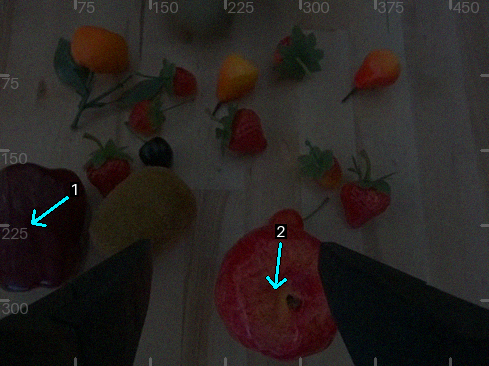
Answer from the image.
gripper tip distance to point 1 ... 15 centimetres
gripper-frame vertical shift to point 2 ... down 5 centimetres
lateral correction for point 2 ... right
